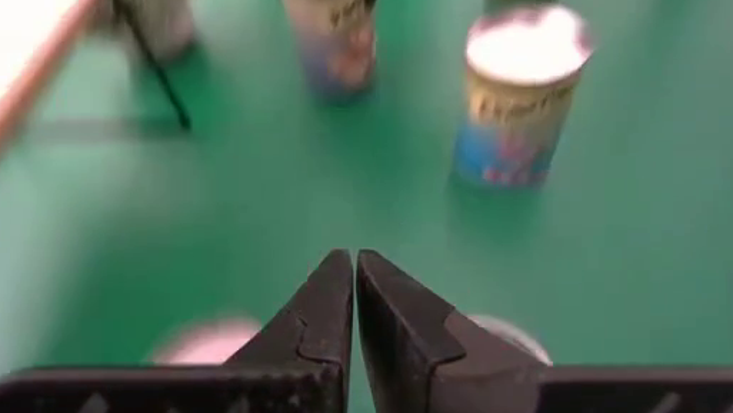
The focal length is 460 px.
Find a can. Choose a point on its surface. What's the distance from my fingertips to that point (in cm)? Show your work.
Where the fingertips would meet: at (354, 270), depth ≈ 11.0 cm
Can: at (527, 42), depth ≈ 26.4 cm
Forward = object depth - fingertip depth = 26.4 - 11.0 = 15.4 cm
Right of the fingertips ≈ 11.4 cm
Down from the fingertips ≈ -10.3 cm
Total distance = sqrt(forward^2 + right^2 + down^2) = sqrt(15.4^2 + 11.4^2 + (-10.3)^2) = 21.8 cm
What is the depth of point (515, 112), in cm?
26.2
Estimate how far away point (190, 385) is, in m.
0.035
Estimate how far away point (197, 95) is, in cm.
44.1
